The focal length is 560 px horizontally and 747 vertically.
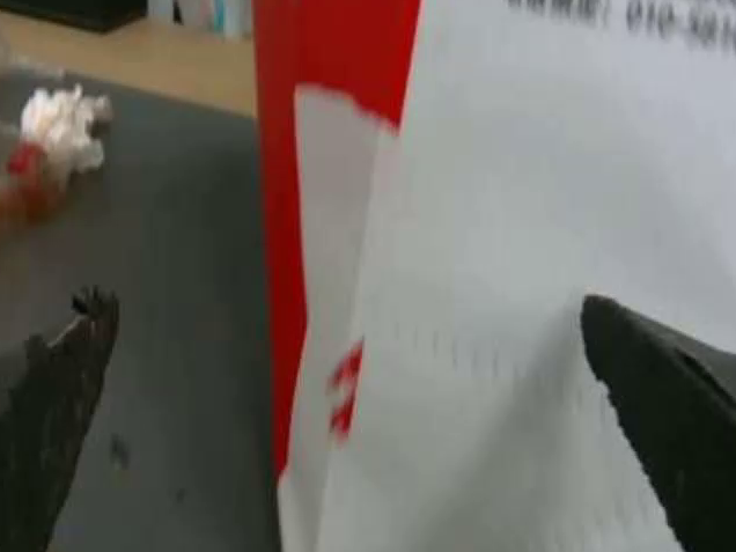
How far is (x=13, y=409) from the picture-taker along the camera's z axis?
81mm

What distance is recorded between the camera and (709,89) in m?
0.119

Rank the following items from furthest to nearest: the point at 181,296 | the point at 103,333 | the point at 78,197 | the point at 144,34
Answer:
the point at 144,34 > the point at 78,197 > the point at 181,296 > the point at 103,333

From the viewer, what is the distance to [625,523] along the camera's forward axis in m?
0.143

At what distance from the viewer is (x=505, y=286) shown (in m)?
0.135

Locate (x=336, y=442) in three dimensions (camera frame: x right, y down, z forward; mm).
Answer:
(-9, 35, 155)

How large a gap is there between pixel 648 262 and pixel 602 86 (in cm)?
3.1

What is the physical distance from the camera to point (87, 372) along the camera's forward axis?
0.107 meters

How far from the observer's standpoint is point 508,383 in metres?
0.141

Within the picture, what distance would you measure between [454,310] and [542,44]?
48 millimetres

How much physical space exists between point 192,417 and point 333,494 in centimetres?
12.3

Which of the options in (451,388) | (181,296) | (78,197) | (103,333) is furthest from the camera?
(78,197)

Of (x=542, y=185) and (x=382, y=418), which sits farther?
(x=382, y=418)

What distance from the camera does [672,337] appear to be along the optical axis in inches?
4.19

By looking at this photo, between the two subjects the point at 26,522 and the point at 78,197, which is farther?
the point at 78,197

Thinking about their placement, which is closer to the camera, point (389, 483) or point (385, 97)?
point (385, 97)

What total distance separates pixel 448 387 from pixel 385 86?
57 mm

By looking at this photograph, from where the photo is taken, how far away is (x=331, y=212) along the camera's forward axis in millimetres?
148

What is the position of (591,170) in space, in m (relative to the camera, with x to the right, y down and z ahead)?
(0.047, -0.017, 0.126)

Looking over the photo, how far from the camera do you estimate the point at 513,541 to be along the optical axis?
5.96 inches

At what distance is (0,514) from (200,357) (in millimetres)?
213

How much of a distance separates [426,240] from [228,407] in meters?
0.163

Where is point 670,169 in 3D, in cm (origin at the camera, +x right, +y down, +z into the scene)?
(6.2, -1.6, 12.4)
